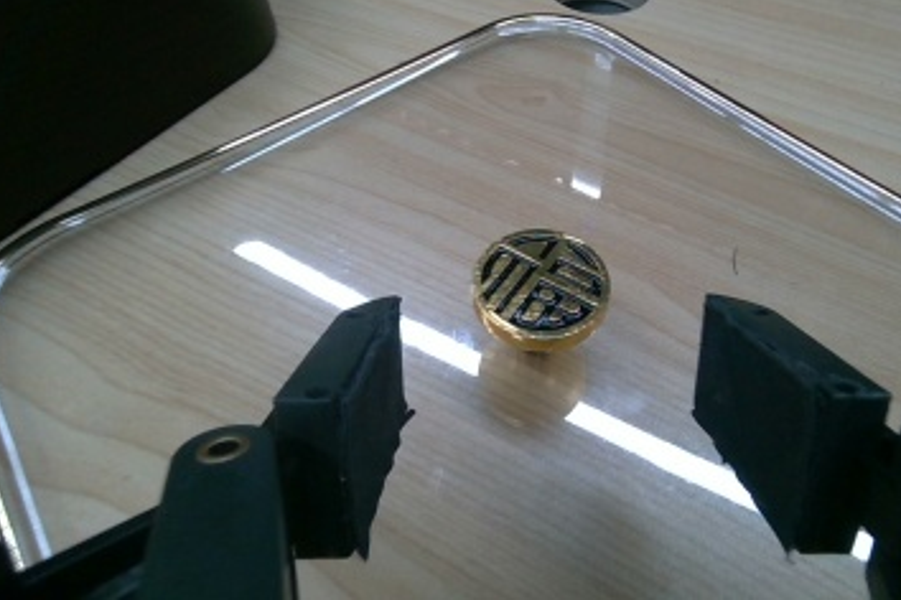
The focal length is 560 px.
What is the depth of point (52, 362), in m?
0.150
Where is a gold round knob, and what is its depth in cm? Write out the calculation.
Location: (538, 270)
Opposite edges: (474, 289), (609, 289)
Size in pixels = 609 - 474 = 135 px
True size ≈ 3.2 cm
Distance from the camera = focal length × true size / size in pixels = 560 × 3.2 / 135 = 13.3 cm
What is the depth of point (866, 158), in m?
0.200
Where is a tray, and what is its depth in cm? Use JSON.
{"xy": [148, 311], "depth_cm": 16.0}
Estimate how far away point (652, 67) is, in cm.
23.2
